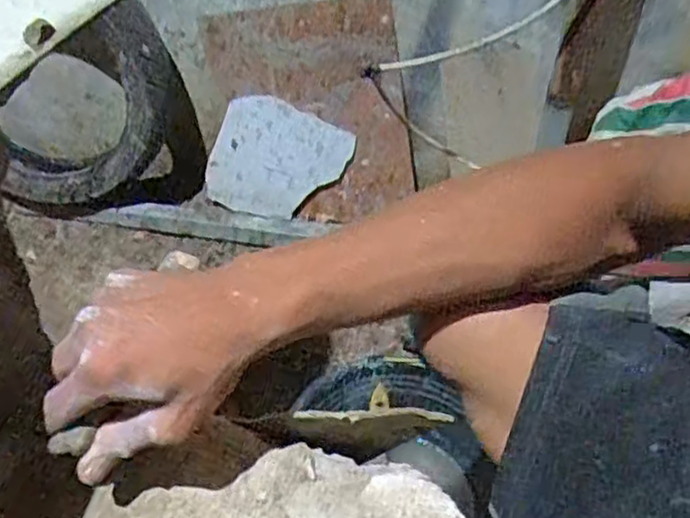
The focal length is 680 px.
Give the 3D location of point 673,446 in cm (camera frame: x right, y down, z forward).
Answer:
(20.0, 11.4, 41.8)

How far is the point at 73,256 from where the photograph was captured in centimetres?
130.8

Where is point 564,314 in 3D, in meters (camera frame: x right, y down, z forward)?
(0.135, 0.034, 0.422)

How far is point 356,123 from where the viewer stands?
1279 millimetres

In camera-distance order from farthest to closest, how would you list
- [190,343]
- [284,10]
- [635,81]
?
[284,10] > [635,81] > [190,343]

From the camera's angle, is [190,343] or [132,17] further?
[132,17]

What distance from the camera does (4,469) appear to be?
37.5 centimetres

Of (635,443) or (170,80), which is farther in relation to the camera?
(170,80)

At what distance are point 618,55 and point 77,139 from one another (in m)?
1.12

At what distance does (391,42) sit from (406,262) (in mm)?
899

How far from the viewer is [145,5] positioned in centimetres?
124.9

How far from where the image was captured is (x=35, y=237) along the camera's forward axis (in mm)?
1299

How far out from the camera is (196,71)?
52.29 inches

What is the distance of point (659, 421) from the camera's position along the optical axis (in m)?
0.42

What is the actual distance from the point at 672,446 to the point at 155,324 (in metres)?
0.32

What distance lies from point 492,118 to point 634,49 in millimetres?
401

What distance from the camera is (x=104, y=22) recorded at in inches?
46.28

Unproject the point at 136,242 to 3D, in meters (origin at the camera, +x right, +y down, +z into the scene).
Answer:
(-0.407, -0.031, 1.325)

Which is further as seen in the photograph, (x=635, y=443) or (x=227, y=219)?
(x=227, y=219)

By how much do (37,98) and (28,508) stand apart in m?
1.24

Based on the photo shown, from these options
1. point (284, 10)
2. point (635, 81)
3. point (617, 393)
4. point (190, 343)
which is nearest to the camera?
point (190, 343)

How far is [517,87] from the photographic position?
4.053 feet

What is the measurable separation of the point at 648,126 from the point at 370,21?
46.9 cm
